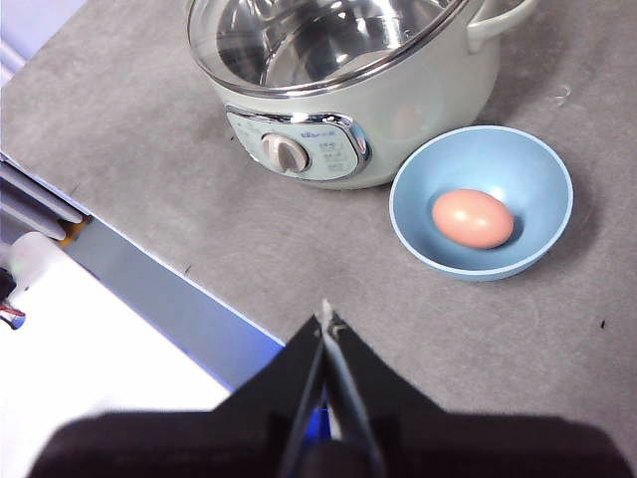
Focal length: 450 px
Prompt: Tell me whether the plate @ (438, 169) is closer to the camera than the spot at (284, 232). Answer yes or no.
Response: Yes

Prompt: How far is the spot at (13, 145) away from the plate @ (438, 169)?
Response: The spot at (13, 145) and the plate @ (438, 169) are 22.9 inches apart.

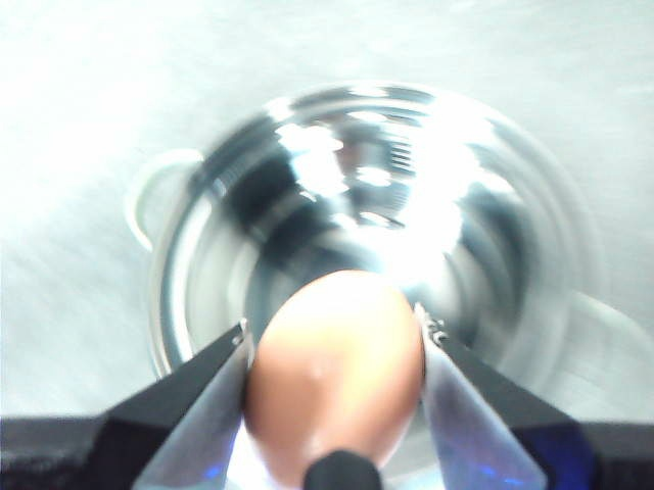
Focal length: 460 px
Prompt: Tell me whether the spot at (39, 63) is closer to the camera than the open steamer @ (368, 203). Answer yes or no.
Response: No

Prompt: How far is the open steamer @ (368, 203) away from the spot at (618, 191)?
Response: The open steamer @ (368, 203) and the spot at (618, 191) are 8.4 inches apart.

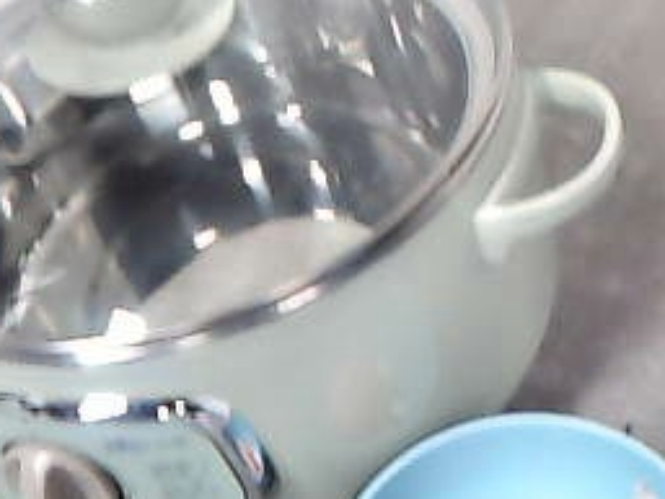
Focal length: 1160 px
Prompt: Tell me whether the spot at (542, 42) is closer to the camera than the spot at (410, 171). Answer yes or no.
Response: No

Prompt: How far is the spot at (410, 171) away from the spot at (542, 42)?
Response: The spot at (410, 171) and the spot at (542, 42) are 6.0 inches apart.

